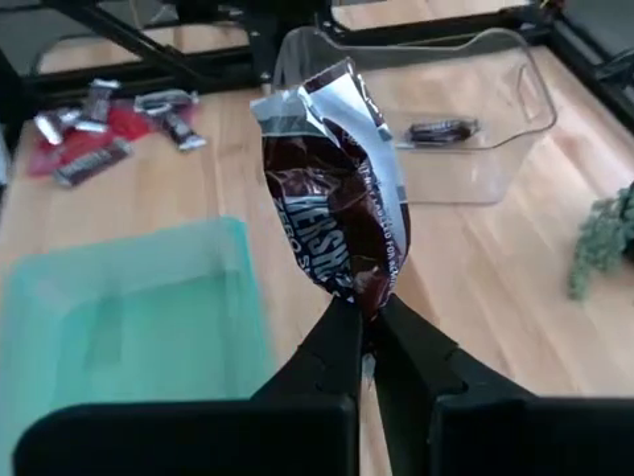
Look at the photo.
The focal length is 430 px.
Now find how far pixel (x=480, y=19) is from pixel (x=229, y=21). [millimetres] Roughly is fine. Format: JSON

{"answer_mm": 389}

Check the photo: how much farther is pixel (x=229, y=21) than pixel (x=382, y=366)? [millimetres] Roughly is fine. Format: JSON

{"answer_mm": 592}

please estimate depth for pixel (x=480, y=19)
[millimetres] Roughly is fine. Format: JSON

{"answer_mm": 640}

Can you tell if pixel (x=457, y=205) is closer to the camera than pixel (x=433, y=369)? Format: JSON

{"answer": false}

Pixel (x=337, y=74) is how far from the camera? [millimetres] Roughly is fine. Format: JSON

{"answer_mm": 92}

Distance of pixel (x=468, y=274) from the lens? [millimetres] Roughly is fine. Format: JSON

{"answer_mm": 400}

